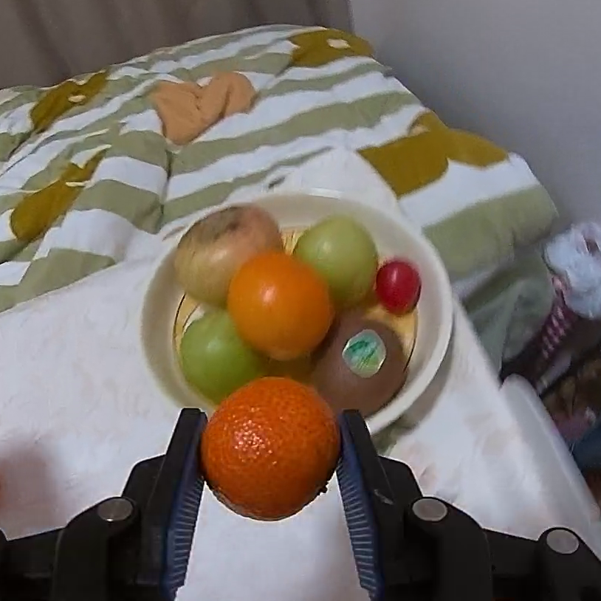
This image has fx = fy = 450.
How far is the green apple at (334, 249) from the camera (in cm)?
27.9
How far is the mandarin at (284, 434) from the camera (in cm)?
10.7
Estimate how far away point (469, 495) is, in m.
0.219
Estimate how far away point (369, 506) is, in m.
0.078
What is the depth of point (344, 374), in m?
0.230
